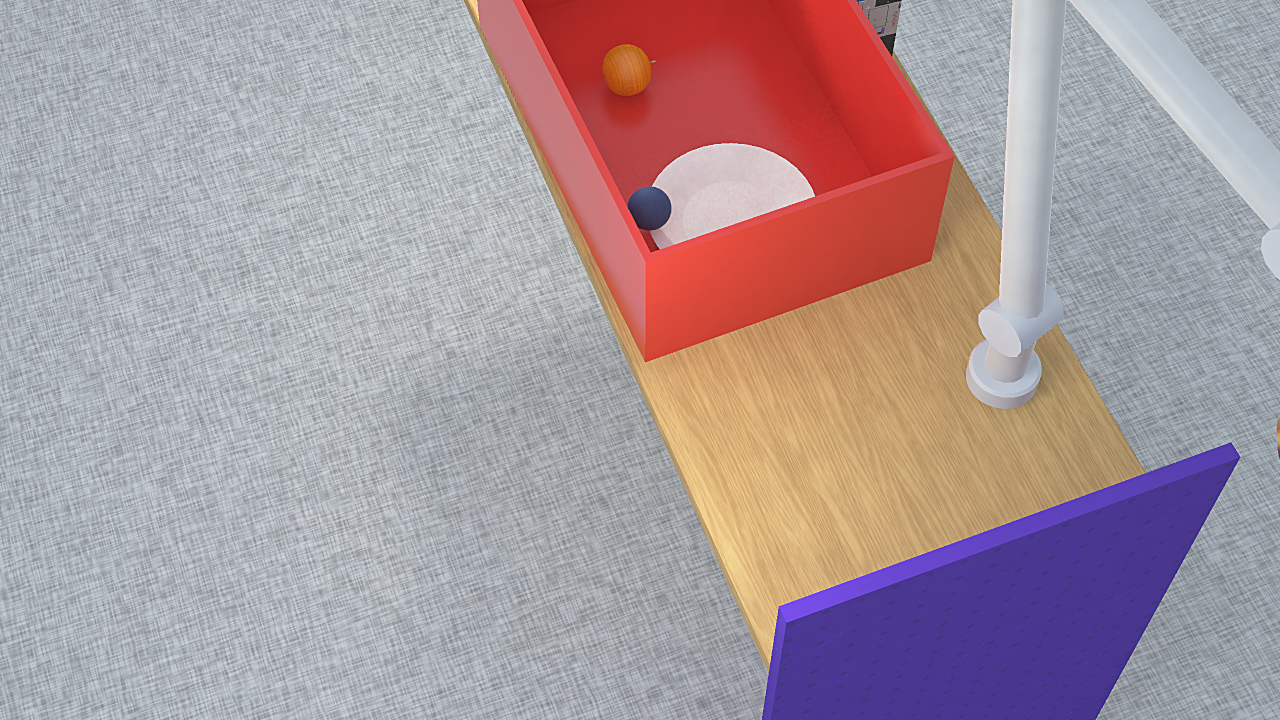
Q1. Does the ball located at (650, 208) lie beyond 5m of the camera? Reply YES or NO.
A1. NO

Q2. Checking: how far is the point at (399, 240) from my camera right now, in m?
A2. The picture puts the point at (399, 240) at a depth of 3.30m.

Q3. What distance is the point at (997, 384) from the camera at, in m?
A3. The distance from the camera to the point at (997, 384) is 2.35m.

